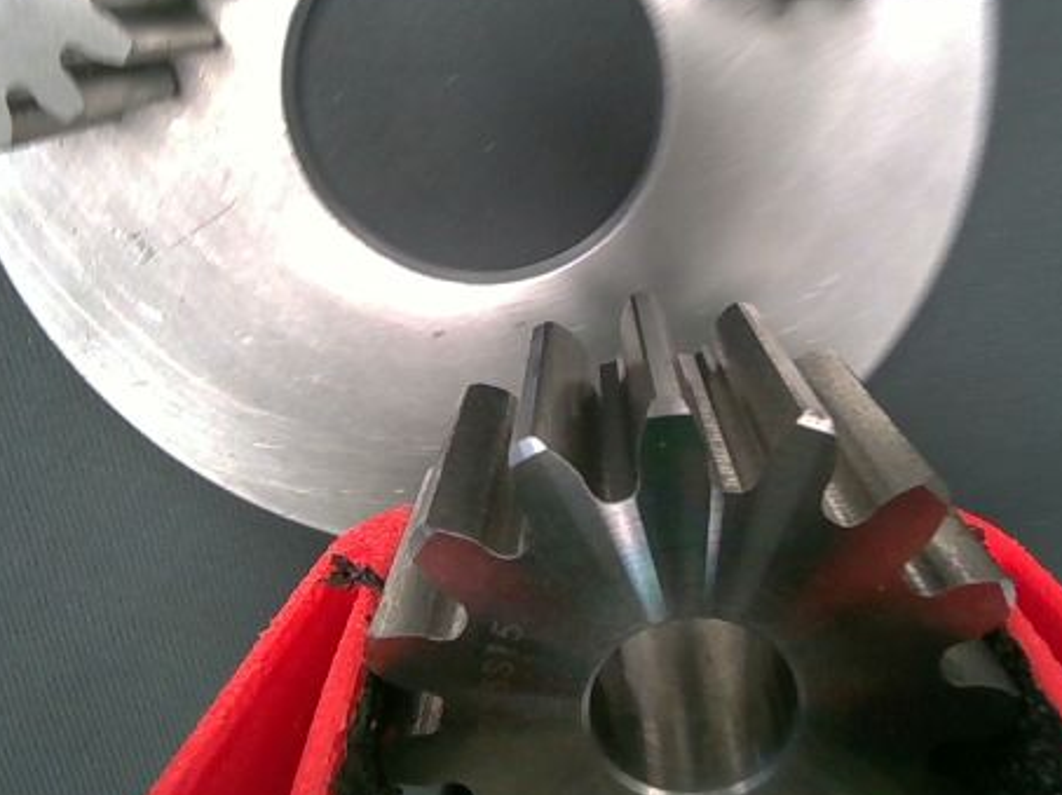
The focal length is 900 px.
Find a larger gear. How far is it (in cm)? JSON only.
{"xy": [690, 608], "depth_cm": 6.7}
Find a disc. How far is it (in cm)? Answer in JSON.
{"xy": [230, 289], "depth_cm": 12.6}
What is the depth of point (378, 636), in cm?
6.7
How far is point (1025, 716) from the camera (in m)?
0.068
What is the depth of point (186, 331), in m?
0.127
